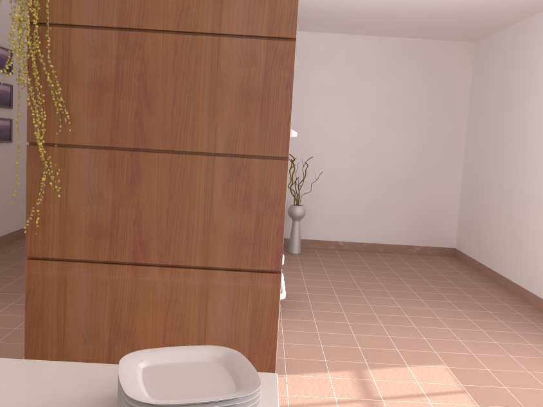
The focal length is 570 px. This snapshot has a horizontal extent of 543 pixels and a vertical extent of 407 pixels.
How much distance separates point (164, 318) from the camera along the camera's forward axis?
202 centimetres

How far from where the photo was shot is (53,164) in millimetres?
1953

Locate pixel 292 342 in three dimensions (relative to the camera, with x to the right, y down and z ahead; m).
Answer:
(0.13, 0.87, 3.58)

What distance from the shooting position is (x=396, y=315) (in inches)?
169

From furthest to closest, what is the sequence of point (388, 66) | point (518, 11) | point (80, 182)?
point (388, 66) → point (518, 11) → point (80, 182)

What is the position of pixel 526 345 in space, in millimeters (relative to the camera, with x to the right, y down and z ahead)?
(1699, 944, 3805)

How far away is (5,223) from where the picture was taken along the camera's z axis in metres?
5.95

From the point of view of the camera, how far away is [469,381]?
315cm

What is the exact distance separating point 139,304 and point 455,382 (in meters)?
1.95

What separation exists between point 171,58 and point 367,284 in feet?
12.1

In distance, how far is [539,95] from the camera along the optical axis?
4919 millimetres

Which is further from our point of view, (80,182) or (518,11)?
(518,11)

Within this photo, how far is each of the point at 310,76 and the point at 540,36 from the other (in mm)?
2480

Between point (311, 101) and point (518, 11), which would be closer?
point (518, 11)

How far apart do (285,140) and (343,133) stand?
4.79 m

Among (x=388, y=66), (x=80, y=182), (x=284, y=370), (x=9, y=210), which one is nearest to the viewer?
(x=80, y=182)

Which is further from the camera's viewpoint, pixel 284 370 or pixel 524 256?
pixel 524 256

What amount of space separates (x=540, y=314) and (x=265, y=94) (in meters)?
3.61

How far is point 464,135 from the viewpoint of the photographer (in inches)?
262

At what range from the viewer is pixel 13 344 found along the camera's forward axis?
3.27 meters

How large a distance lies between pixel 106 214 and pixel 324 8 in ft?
13.0

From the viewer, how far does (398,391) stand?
2.96m

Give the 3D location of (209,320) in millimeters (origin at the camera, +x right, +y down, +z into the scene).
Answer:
(-219, 416, 2022)
